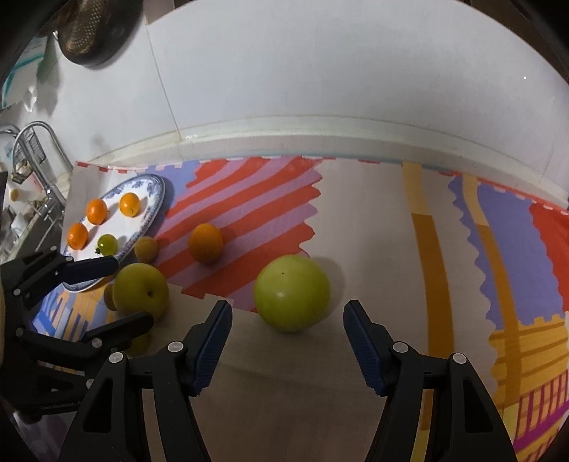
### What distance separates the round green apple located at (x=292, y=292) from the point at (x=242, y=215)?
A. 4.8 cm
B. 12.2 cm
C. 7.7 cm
B. 12.2 cm

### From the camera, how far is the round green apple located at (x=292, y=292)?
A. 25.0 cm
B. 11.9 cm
B. 11.9 cm

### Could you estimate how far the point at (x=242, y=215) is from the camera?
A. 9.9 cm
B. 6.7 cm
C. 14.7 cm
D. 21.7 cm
D. 21.7 cm

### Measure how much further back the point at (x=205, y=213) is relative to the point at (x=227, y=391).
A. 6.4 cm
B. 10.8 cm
B. 10.8 cm

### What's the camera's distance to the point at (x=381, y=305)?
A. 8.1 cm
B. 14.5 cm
B. 14.5 cm

